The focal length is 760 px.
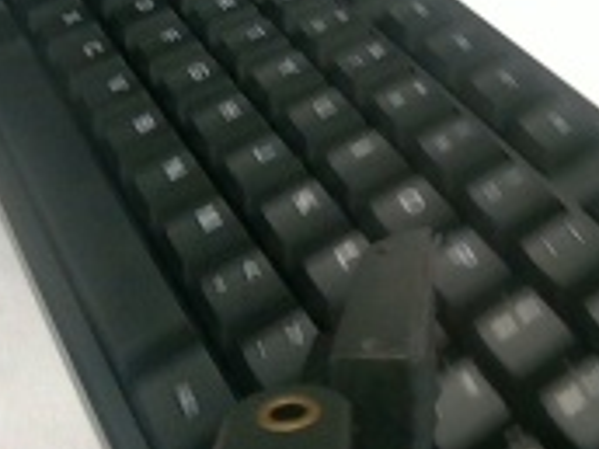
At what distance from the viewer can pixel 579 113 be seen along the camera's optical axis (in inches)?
6.61

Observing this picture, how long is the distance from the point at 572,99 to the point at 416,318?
11.5cm

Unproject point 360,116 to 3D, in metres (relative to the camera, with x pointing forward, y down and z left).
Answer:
(0.182, -0.026, -0.015)

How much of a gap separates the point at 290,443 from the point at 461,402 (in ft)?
0.23

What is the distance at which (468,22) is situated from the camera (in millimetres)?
199

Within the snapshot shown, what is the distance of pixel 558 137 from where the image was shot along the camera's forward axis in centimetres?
16.4

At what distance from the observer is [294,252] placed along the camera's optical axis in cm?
16.1

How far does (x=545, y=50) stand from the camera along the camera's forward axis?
0.22 meters

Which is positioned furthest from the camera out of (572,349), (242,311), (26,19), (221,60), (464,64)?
(26,19)

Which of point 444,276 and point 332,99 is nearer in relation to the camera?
point 444,276

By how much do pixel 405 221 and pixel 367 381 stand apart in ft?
0.29

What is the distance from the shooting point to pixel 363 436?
0.244ft

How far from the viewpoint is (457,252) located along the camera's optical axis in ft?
0.49

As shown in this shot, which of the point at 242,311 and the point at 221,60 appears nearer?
the point at 242,311

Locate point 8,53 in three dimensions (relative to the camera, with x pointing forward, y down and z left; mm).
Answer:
(229, -47, 77)

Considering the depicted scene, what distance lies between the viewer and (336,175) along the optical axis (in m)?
0.17

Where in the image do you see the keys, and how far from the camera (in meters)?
(245, 95), 0.204 meters

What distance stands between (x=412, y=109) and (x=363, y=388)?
116mm
